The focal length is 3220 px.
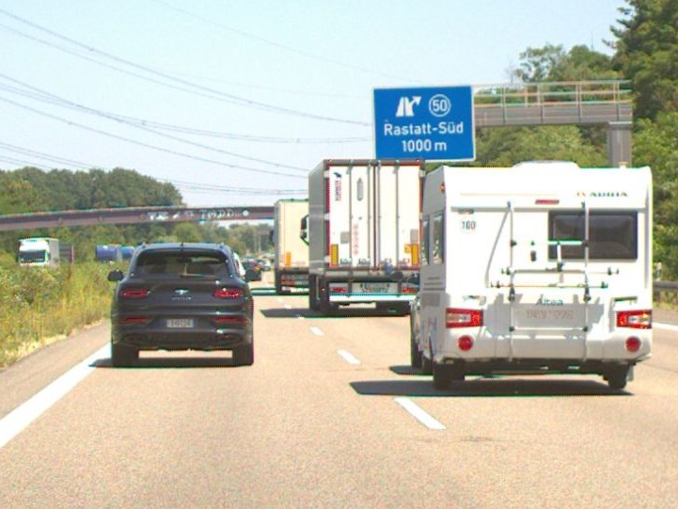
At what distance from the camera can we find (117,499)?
19889 millimetres

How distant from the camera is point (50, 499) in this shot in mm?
19996

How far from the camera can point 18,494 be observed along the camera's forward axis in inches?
796

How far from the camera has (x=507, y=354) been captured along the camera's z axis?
33.4 m

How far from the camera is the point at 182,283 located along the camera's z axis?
1690 inches

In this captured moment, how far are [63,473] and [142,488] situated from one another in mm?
1503

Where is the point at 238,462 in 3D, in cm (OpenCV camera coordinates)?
(-74, 151, 2356)

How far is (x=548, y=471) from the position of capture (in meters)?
22.3

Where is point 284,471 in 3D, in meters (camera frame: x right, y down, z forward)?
(-0.38, 1.50, 22.31)

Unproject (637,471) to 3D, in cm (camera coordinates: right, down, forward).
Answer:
(206, 149, 2231)

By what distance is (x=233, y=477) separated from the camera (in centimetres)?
2192

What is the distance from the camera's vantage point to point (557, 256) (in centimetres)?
3356

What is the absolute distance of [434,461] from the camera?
23530 millimetres

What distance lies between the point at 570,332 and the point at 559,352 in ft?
0.77

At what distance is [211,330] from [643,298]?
34.4ft
